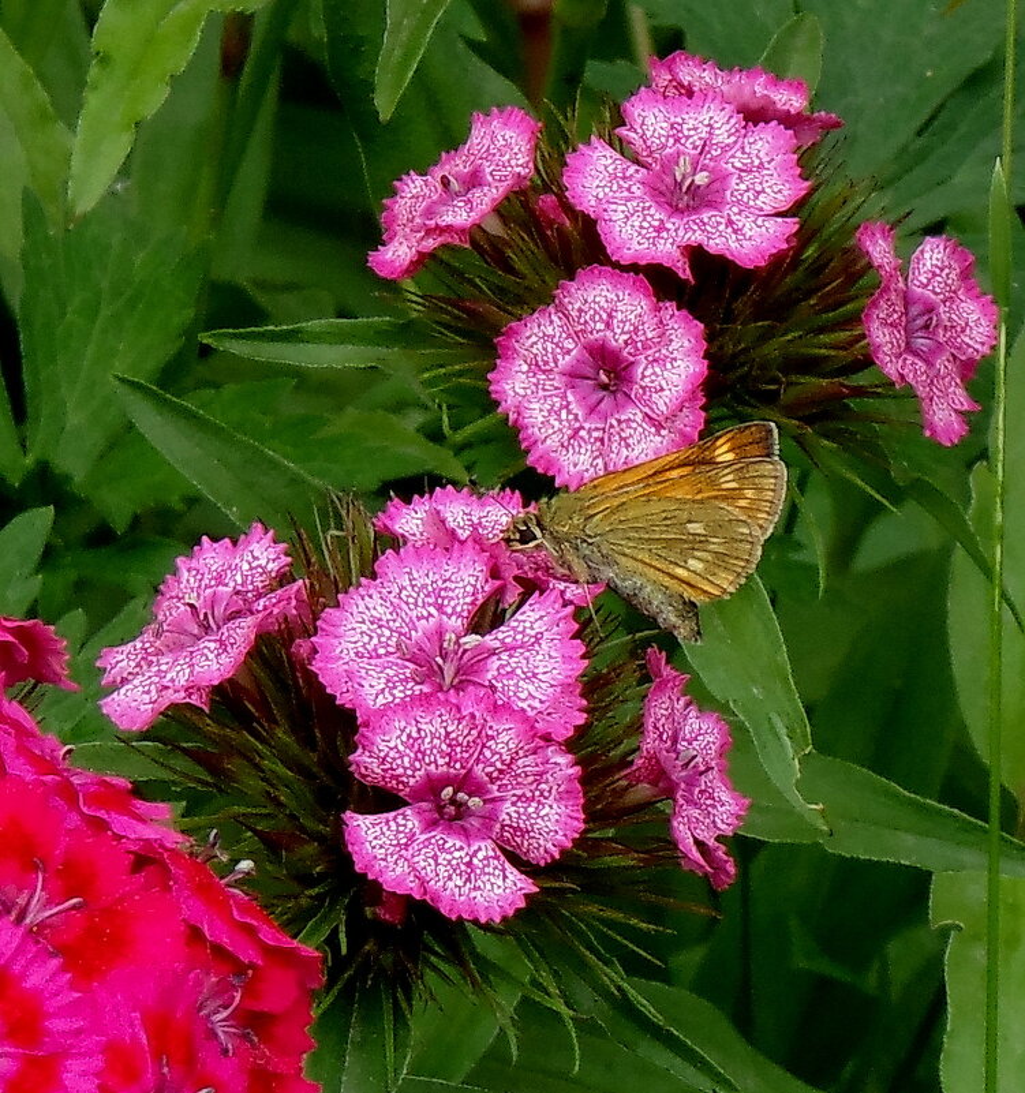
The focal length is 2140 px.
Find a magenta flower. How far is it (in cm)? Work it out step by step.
Pixel: (446, 640)
Edges: (321, 616), (583, 665)
Apparent size = sqrt((583 - 321)^2 + (665 - 616)^2) = 267 px
Physical size ≈ 1.8 cm
Depth = focal length * physical size / apparent size = 2140 * 1.8 / 267 = 14.4 cm
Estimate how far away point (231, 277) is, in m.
0.218
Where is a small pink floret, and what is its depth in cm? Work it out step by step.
Pixel: (689, 183)
Edges: (564, 178), (807, 188)
Apparent size = sqrt((807 - 564)^2 + (188 - 178)^2) = 243 px
Physical size ≈ 1.9 cm
Depth = focal length * physical size / apparent size = 2140 * 1.9 / 243 = 16.7 cm
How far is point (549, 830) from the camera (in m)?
0.141
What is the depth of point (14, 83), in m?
0.204
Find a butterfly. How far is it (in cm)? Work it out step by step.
Pixel: (669, 526)
Edges: (513, 547), (784, 487)
Apparent size = sqrt((784 - 513)^2 + (547 - 487)^2) = 278 px
Physical size ≈ 2.0 cm
Depth = focal length * physical size / apparent size = 2140 * 2.0 / 278 = 15.4 cm
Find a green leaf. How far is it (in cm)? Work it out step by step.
Pixel: (96, 325)
Edges: (55, 464), (126, 202)
Apparent size = sqrt((126 - 55)^2 + (464 - 202)^2) = 271 px
Physical size ≈ 2.5 cm
Depth = focal length * physical size / apparent size = 2140 * 2.5 / 271 = 19.7 cm
